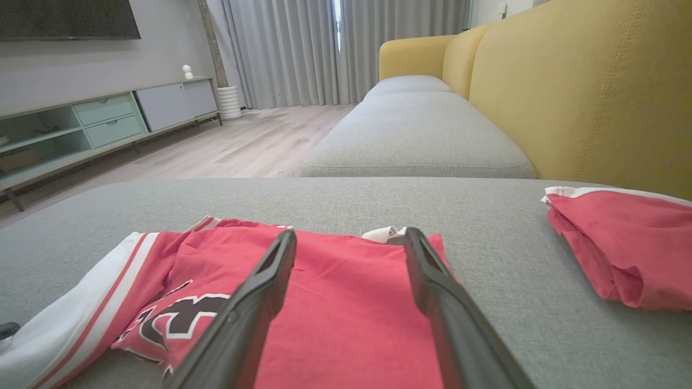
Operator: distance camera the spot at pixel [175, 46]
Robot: 265.7 centimetres.
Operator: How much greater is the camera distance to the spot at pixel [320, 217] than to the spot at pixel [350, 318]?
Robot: 14.2 centimetres.
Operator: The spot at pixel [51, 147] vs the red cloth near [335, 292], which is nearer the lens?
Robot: The red cloth near [335, 292].
